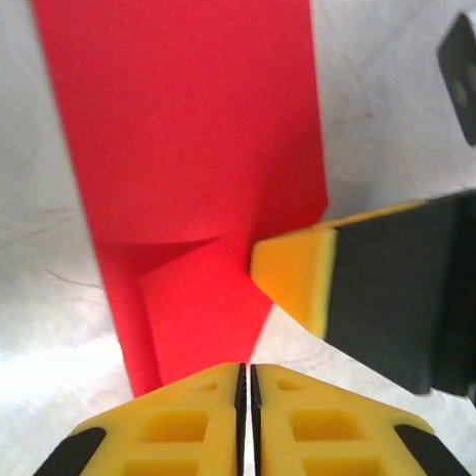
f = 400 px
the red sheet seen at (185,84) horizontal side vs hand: left
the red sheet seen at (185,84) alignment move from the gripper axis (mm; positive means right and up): [-19, 58]
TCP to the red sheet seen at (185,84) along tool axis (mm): 67
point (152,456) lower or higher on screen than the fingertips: lower
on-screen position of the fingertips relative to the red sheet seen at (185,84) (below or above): below
